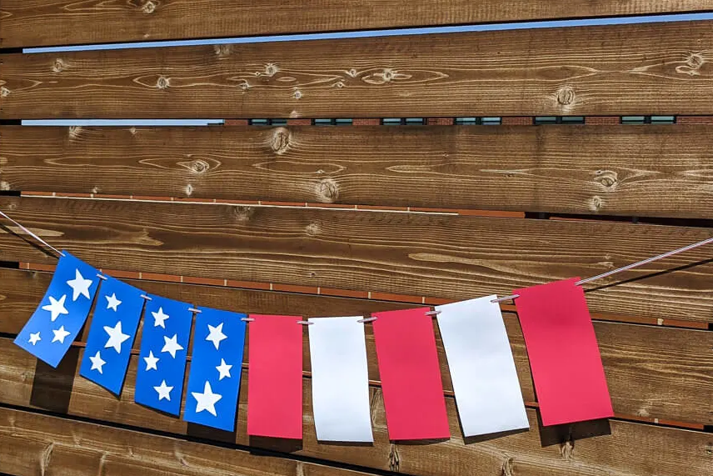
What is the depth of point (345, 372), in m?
1.812
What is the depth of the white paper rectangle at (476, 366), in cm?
170.1
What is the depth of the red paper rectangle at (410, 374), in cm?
174.5
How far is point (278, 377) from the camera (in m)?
1.865
